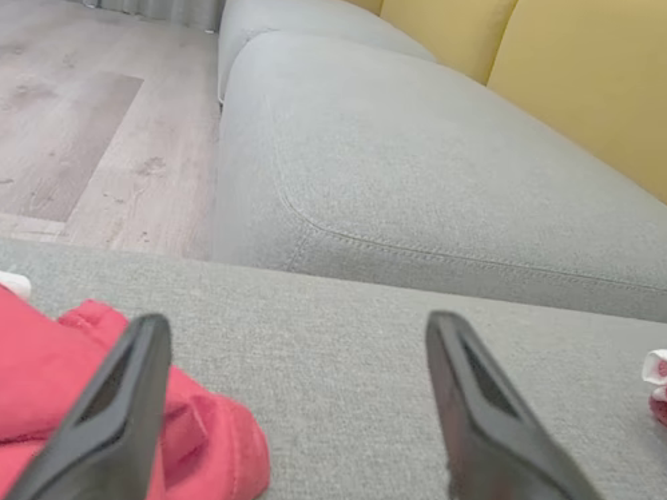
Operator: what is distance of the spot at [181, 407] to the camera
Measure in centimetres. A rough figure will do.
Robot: 19 cm
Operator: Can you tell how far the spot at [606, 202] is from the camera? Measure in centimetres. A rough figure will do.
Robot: 75 cm
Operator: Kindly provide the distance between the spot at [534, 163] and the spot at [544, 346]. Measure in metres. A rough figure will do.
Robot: 0.48 m
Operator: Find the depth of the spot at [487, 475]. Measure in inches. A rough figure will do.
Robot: 3 in
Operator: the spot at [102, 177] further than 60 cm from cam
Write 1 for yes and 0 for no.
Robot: 1
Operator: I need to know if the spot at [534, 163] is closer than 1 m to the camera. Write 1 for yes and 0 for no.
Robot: 1
